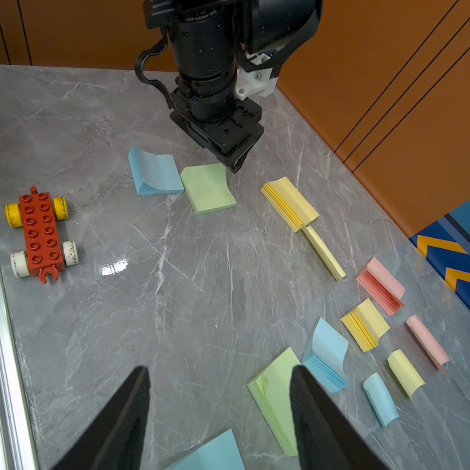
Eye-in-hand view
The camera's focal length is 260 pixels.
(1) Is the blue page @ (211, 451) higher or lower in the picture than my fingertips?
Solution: lower
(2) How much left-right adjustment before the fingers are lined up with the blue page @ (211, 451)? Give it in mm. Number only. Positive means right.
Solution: -11
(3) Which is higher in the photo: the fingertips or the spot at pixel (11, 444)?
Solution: the fingertips
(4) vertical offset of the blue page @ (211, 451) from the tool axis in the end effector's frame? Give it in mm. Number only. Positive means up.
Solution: -213
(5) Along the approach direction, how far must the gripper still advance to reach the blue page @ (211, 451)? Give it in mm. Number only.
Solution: 80
